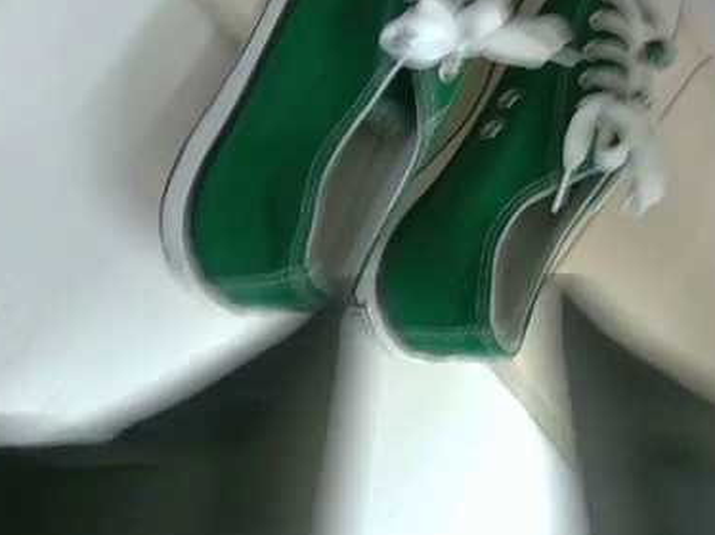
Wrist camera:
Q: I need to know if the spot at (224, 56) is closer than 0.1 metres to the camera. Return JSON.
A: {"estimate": false}
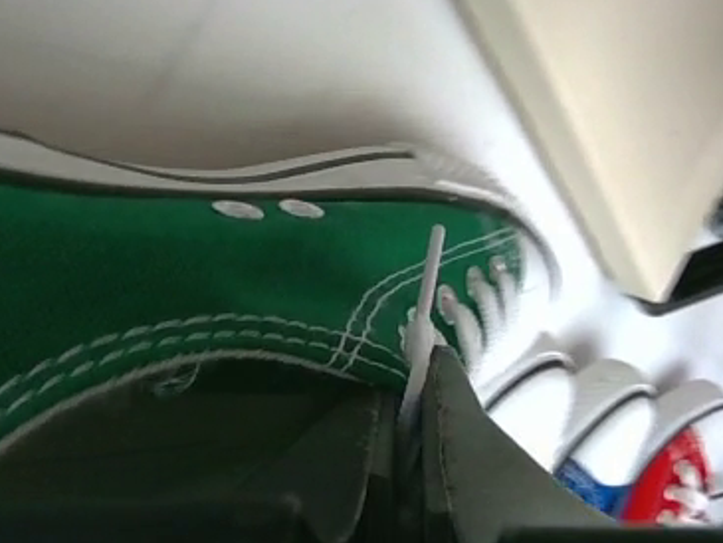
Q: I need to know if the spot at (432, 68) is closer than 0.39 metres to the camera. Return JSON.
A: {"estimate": true}
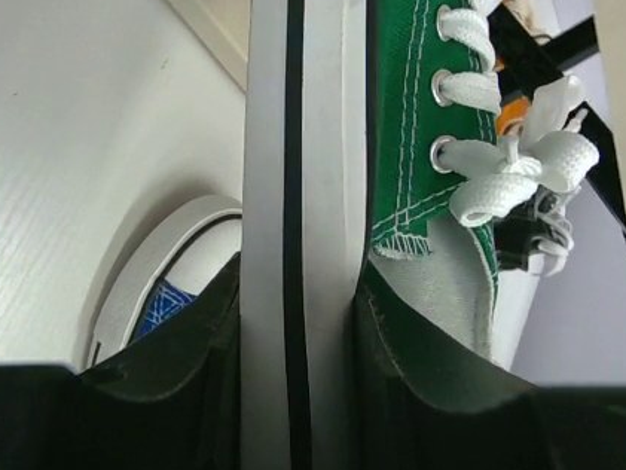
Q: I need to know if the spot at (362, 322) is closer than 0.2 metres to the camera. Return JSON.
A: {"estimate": true}
